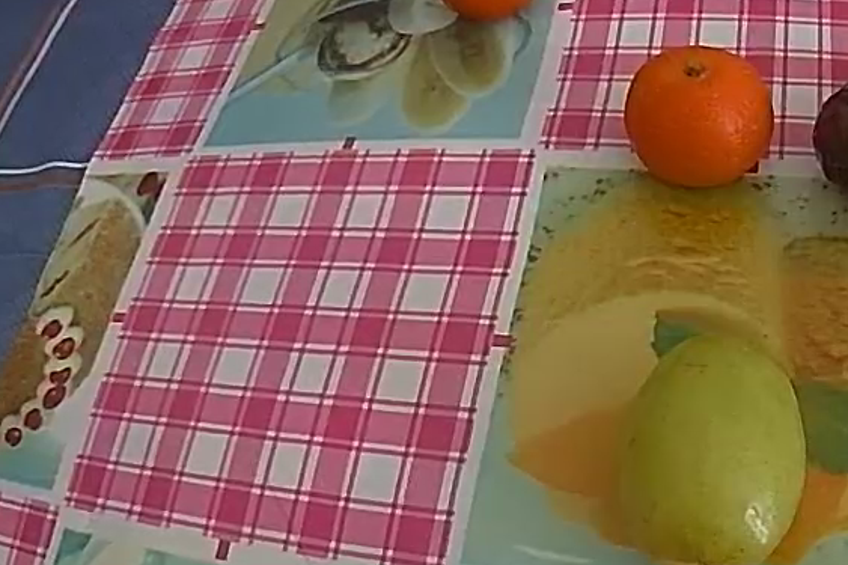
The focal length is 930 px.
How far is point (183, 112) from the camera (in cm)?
30.1
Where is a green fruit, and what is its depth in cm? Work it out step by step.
Position in the image: (710, 475)
Edge pixels: (622, 440), (804, 471)
Size in pixels = √((804 - 622)² + (471 - 440)²) = 185 px
Actual size ≈ 3.8 cm
Distance = focal length · actual size / size in pixels = 930 · 3.8 / 185 = 19.1 cm
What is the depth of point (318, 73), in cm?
29.4
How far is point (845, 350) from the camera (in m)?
0.216
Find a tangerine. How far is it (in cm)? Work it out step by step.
Position in the image: (693, 107)
Edge pixels: (624, 116), (773, 116)
Size in pixels = 773 - 624 = 149 px
Actual size ≈ 3.8 cm
Distance = focal length · actual size / size in pixels = 930 · 3.8 / 149 = 23.7 cm
